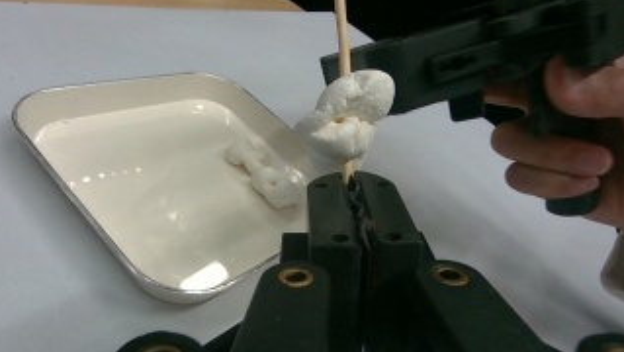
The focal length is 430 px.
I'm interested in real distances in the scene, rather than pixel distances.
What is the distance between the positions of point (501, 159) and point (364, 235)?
1.386 feet

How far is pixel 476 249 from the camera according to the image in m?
0.31

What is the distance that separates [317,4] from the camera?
3.646 ft

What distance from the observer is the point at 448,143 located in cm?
43.5

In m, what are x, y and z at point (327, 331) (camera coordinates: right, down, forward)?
(0.002, 0.023, 0.061)

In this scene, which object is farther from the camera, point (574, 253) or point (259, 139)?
point (574, 253)

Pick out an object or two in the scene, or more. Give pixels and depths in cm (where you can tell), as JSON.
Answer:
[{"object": "skewer", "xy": [341, 10]}, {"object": "tray", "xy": [69, 196], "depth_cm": 18.3}]

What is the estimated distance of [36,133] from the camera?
0.22 metres

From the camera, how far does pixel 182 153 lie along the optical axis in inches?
10.20

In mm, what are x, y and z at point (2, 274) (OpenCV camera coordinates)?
(-122, 39, 164)

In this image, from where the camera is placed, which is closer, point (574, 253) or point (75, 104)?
point (75, 104)

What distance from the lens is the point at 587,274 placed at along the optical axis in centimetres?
34.5

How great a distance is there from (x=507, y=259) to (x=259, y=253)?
0.652 feet

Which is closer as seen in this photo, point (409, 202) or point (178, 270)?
point (178, 270)

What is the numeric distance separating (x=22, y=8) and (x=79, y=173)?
18.1 cm

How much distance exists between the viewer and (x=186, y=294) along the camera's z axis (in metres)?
0.17

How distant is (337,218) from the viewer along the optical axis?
0.09m
